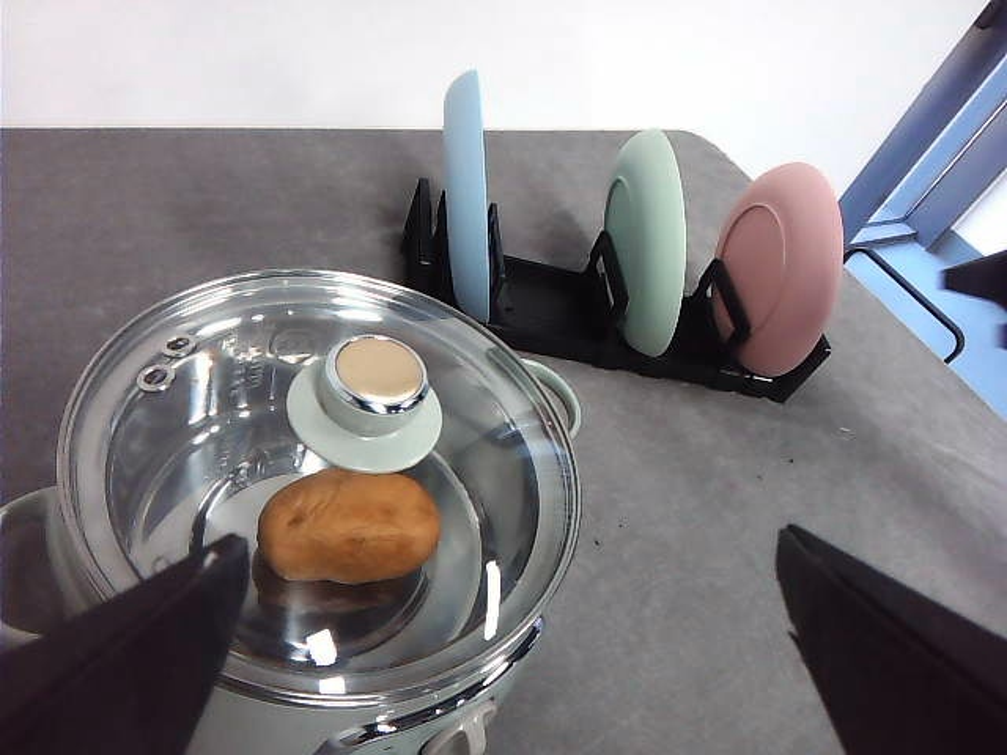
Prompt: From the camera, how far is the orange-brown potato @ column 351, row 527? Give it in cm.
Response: about 37.1 cm

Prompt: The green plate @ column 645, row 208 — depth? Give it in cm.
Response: about 56.8 cm

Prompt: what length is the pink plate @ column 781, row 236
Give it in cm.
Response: about 17.8 cm

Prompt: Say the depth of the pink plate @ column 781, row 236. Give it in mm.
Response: about 625 mm

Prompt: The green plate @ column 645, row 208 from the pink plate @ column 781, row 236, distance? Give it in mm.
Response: about 140 mm

